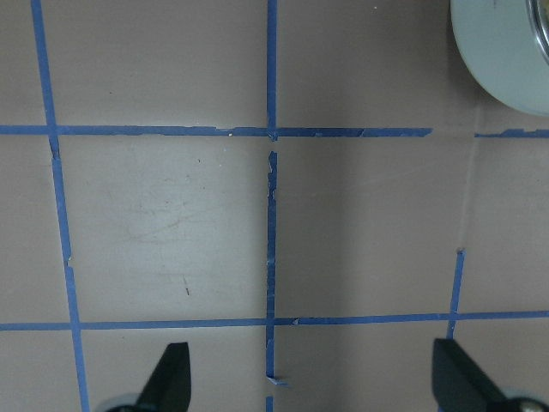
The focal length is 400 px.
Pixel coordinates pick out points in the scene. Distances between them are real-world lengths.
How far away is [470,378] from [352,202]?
0.363m

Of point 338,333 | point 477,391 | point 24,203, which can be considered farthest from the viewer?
point 338,333

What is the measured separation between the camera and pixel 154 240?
1.539 ft

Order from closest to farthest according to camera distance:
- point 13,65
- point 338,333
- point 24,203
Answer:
1. point 13,65
2. point 24,203
3. point 338,333

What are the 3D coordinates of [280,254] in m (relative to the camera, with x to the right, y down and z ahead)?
(0.005, 0.057, 0.485)

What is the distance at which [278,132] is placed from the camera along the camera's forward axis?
448mm

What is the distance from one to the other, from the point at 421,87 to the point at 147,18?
303mm

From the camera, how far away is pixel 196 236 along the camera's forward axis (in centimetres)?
47.2

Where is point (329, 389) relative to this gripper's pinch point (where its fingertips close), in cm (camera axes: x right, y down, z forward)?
(5.9, 18.9, 37.8)

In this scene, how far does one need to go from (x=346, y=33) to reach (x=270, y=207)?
208 mm

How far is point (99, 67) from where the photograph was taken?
41.8 centimetres

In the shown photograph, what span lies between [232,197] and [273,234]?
0.067 metres

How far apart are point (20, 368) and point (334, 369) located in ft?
1.323

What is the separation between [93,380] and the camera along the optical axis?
0.511m

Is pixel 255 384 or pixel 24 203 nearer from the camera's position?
pixel 24 203

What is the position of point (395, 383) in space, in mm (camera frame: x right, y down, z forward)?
(161, 240, 543)

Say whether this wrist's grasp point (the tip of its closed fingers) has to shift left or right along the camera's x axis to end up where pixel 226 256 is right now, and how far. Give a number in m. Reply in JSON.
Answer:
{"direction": "left", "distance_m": 0.074}

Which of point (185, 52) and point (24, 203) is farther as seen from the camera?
point (24, 203)

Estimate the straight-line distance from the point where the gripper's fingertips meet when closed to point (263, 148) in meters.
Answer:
0.317

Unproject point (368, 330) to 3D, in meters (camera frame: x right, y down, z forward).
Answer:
(0.120, 0.161, 0.520)

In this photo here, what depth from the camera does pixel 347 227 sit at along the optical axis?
1.580 feet

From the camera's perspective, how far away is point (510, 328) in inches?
21.02

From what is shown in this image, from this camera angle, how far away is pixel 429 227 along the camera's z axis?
489mm

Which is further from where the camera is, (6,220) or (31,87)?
(6,220)

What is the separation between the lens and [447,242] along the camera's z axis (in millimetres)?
496

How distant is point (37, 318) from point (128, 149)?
0.791 ft

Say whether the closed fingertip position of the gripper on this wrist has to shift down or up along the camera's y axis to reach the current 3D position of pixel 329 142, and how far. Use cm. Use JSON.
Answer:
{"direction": "up", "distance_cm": 13.1}
